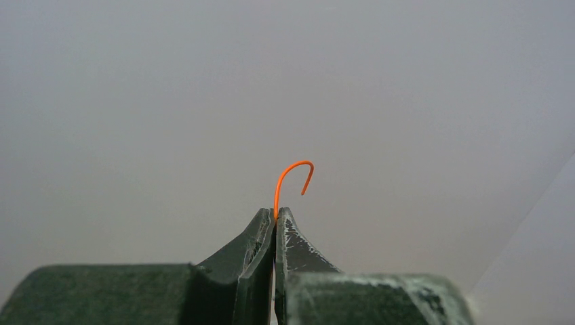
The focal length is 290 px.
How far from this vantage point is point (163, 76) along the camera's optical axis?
0.369 m

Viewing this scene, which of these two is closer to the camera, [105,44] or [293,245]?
[293,245]

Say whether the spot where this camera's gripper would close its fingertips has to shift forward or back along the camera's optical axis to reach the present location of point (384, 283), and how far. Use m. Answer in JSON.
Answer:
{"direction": "back", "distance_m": 0.116}

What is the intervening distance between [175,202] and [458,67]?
48.8cm

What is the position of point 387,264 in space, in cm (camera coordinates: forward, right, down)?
(66.0, 21.8, 22.6)

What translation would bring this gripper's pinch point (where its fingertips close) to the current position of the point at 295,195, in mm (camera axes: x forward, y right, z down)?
(353, 14, 27)

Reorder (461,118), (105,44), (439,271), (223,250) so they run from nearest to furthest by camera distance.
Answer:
(223,250), (105,44), (461,118), (439,271)

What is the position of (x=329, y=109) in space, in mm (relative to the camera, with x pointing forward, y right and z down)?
(433, 56, -83)

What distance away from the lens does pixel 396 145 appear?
488 mm

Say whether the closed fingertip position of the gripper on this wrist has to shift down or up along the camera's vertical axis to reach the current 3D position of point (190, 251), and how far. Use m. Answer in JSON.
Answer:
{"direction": "down", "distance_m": 0.132}

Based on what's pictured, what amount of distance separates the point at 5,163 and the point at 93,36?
0.724 feet

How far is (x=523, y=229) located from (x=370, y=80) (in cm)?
60.4

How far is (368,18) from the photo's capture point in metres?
0.380

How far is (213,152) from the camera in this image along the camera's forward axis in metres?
0.433

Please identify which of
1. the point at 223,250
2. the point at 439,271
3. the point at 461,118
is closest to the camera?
the point at 223,250

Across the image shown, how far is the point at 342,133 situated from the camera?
1.498 feet

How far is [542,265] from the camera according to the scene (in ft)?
2.179

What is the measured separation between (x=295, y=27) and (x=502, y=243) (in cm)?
73.0

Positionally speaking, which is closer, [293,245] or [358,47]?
[293,245]

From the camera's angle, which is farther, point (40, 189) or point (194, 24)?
point (40, 189)

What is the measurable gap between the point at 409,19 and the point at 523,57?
220 millimetres

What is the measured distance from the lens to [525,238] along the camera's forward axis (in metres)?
0.703

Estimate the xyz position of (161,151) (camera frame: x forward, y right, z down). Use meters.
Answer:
(0.418, -0.187, -0.020)

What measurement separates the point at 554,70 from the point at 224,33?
53.6 cm

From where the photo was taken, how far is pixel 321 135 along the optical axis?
0.452m

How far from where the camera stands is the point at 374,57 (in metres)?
0.408

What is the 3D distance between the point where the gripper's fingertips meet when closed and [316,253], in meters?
0.066
